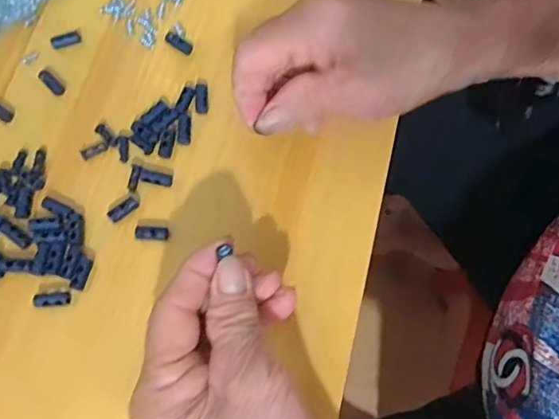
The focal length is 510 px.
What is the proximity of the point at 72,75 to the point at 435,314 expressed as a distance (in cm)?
62.4

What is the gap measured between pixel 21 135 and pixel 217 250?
168 millimetres

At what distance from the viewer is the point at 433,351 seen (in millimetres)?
758

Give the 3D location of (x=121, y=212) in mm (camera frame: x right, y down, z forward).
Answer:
(-92, 2, 296)

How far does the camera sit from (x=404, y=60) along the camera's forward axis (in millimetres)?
246

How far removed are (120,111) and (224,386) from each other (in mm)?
193

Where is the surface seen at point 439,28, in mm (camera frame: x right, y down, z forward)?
(79, -90, 253)

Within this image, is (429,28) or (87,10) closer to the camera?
(429,28)

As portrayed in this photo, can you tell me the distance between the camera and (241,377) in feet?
0.67

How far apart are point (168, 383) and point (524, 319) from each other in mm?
213

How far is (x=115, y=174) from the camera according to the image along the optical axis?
308 mm

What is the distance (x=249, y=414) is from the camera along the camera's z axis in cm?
19.7

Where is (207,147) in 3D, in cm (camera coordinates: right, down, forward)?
(-4.5, -3.8, 31.6)

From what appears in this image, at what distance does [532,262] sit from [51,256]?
0.29m

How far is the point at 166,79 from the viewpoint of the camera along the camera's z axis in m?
0.33

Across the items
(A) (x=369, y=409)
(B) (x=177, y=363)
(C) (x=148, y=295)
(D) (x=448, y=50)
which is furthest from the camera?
(A) (x=369, y=409)

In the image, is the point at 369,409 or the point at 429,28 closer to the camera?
the point at 429,28

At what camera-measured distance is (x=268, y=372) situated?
206 millimetres

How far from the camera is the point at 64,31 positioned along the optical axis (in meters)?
0.34

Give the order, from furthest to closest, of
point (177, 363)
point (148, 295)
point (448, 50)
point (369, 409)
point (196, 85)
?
point (369, 409)
point (196, 85)
point (148, 295)
point (448, 50)
point (177, 363)

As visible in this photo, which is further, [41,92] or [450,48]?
[41,92]

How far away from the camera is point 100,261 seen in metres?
0.29

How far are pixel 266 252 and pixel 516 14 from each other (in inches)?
7.00
